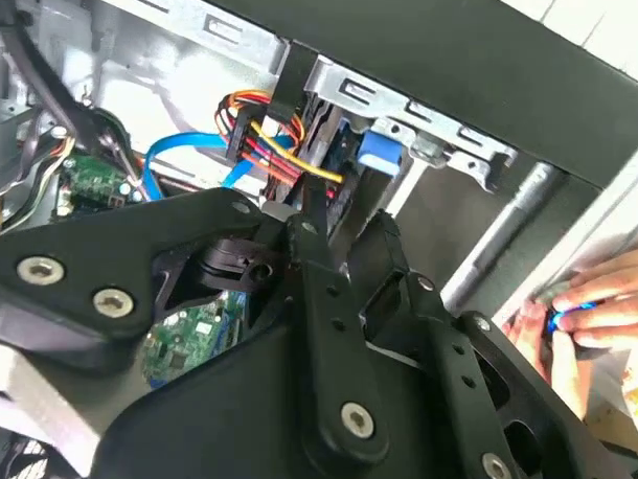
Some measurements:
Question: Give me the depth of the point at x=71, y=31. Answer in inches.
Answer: 8.7 inches

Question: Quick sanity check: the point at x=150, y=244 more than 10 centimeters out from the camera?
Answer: No

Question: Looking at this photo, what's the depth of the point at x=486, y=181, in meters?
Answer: 0.170 meters

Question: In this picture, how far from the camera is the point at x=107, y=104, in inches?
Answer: 11.8 inches

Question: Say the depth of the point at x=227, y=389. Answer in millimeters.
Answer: 66 millimeters

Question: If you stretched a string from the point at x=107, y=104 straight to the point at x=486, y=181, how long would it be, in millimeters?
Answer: 268 millimeters

